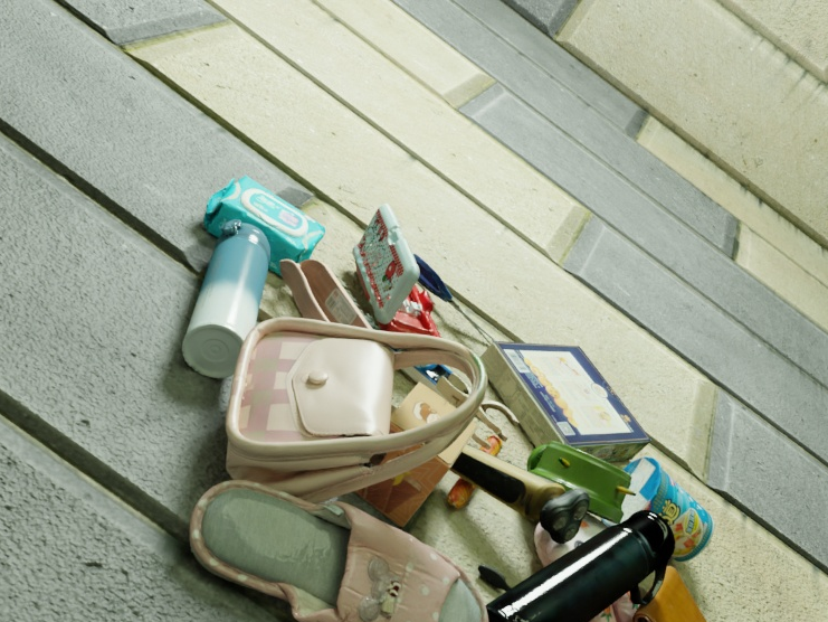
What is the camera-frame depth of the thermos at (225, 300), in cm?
107.0
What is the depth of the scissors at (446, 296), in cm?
135.0
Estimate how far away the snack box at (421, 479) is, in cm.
102.0
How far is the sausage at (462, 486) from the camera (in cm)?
113.2
